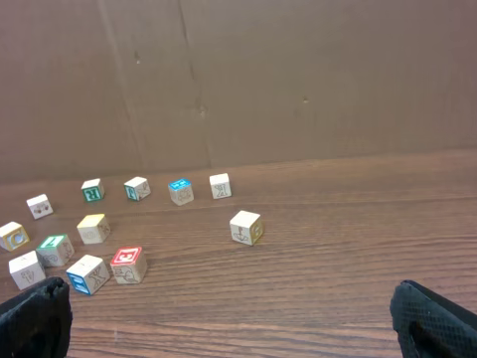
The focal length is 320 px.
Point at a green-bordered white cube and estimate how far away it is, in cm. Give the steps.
Location: (55, 250)
Edges: (48, 236), (62, 265)
Apparent size = √((62 − 48)² + (265 − 236)²) = 32 px
Real size ≈ 4.3 cm
Distance from the camera = focal length × real size / apparent size = 320 × 4.3 / 32 = 43.0 cm
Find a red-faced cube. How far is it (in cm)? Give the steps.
Location: (129, 262)
Edges: (127, 248), (130, 284)
Apparent size = √((130 − 127)² + (284 − 248)²) = 36 px
Real size ≈ 4.1 cm
Distance from the camera = focal length × real size / apparent size = 320 × 4.1 / 36 = 36.4 cm
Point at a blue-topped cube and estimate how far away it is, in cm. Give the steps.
Location: (180, 189)
Edges: (177, 180), (185, 203)
Apparent size = √((185 − 177)² + (203 − 180)²) = 24 px
Real size ≈ 4.1 cm
Distance from the camera = focal length × real size / apparent size = 320 × 4.1 / 24 = 54.7 cm
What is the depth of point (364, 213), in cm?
43.7
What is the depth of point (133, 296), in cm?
35.7
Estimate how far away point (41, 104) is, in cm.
66.2
